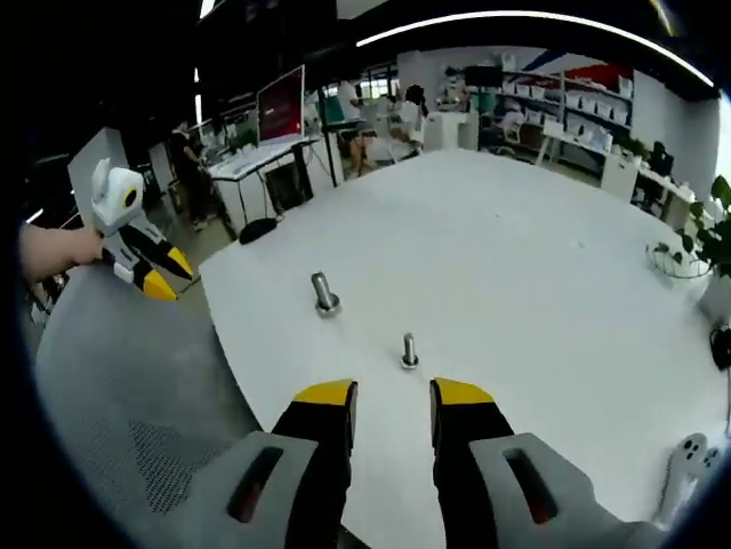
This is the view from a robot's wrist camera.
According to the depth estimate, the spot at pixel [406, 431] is 21.2 centimeters from the camera.
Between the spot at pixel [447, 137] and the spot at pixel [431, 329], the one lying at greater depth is the spot at pixel [447, 137].
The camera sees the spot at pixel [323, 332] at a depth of 32.4 centimeters.
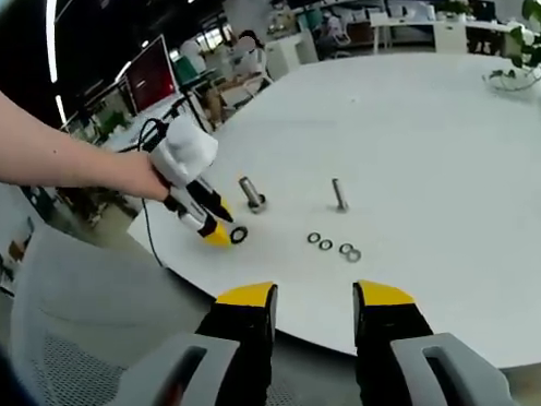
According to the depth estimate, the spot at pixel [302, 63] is 368.0 centimeters from the camera.
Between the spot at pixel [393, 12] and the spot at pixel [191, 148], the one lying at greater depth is the spot at pixel [393, 12].
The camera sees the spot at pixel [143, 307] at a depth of 36.5 centimeters.
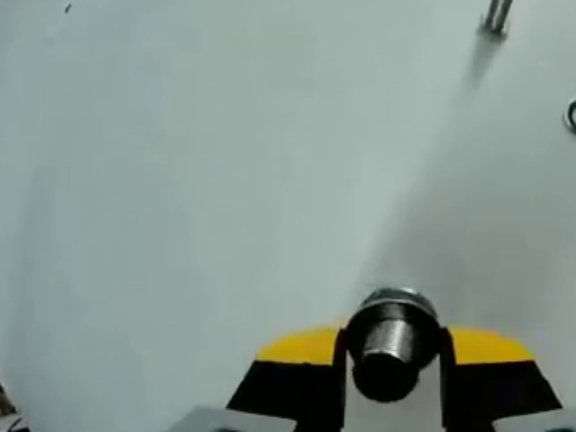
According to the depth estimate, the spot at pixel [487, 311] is 14.1 centimeters from the camera.
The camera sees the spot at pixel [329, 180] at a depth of 17.1 centimeters.
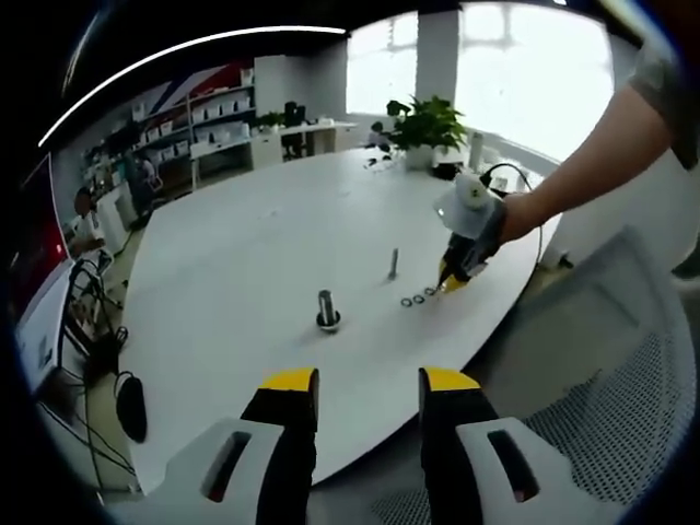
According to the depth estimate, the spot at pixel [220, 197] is 76.5 centimeters from the camera.
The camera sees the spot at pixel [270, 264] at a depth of 45.0 centimeters.
